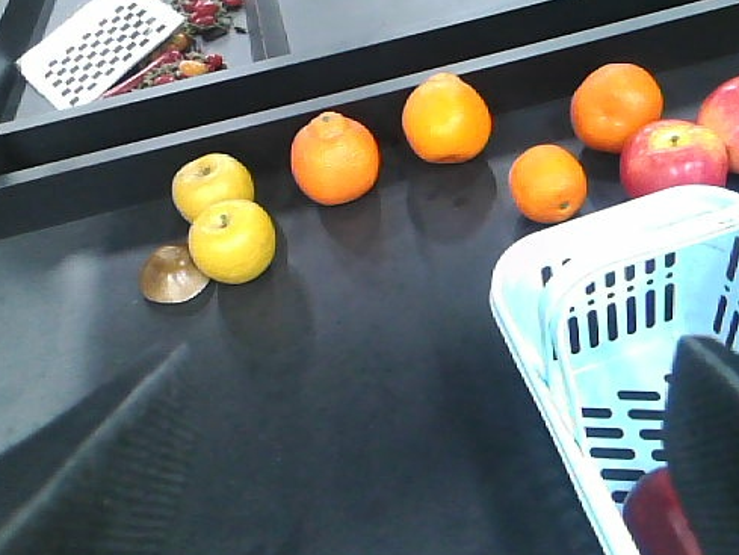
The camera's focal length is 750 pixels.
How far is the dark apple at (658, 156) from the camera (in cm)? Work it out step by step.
True span ≈ 9.2 cm
Opposite edges: (620, 162), (726, 148)
Apparent span = √((726 - 620)² + (162 - 148)²) = 107 px
Distance from the camera = focal length · true span / apparent span = 750 · 9.2 / 107 = 64.5 cm
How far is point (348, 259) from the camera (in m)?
0.738
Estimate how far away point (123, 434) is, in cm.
8.7
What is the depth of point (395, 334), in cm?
66.3
